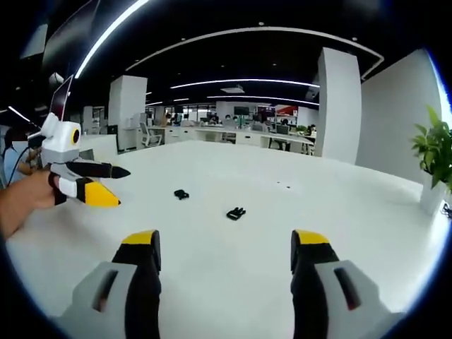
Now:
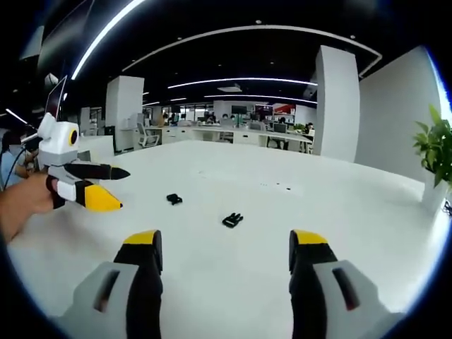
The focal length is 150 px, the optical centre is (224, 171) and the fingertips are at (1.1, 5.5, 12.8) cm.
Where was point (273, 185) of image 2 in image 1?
[274, 184]
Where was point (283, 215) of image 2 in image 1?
[284, 213]
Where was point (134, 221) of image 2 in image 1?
[134, 218]
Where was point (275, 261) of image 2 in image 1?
[276, 260]
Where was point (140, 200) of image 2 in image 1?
[142, 197]
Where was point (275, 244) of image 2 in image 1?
[276, 241]
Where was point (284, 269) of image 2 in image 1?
[286, 269]
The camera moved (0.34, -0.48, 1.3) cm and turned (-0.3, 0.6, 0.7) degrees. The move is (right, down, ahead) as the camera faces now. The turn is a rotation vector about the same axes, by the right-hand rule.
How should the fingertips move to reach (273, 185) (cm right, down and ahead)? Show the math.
In image 1: (274, 184)
Lens distortion: small
Corrected for the turn = (274, 184) rotated by (0.3, -0.6, -0.7) degrees = (272, 183)
Shift in y = 183 - 185 = -2 px, too small to triangulate
Depth ~ 35.3 cm
Right of the camera ~ 11.9 cm
Down from the camera ~ 3.4 cm
From the fingertips = (right, down, depth) - fingertips = (11.9, 3.4, 35.3) - (1.1, 5.5, 12.8) = (10.8, -2.1, 22.5) cm
If I closed now, would that point be between the fingertips? no
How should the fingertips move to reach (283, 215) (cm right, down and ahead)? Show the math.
In image 1: (284, 213)
Lens distortion: small
Corrected for the turn = (284, 213) rotated by (0.3, -0.6, -0.7) degrees = (283, 211)
Shift in y = 211 - 215 = -4 px, too small to triangulate
Depth ~ 24.5 cm
Right of the camera ~ 10.4 cm
Down from the camera ~ 7.7 cm
From the fingertips = (right, down, depth) - fingertips = (10.4, 7.7, 24.5) - (1.1, 5.5, 12.8) = (9.3, 2.2, 11.7) cm
If I closed now, would that point be between the fingertips? no
